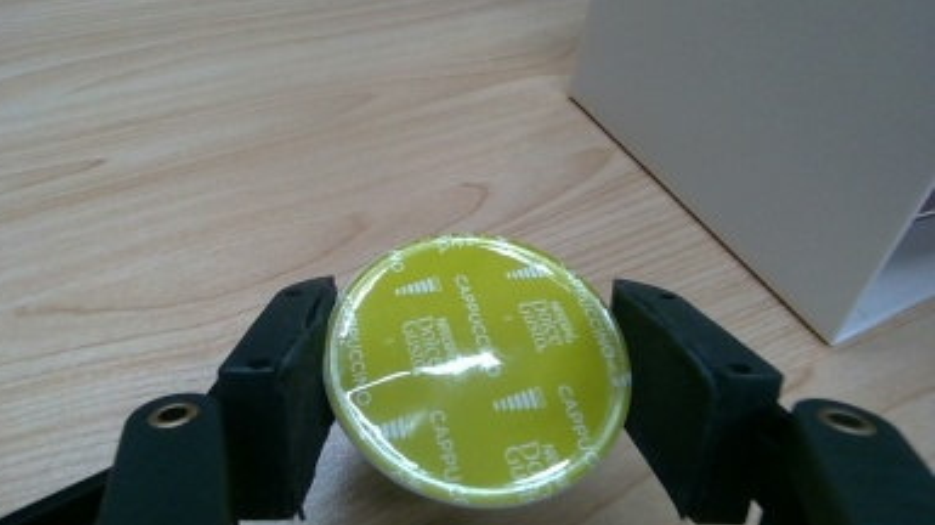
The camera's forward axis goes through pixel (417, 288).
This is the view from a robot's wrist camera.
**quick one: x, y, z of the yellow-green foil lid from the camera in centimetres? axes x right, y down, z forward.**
0.9, 1.2, 7.9

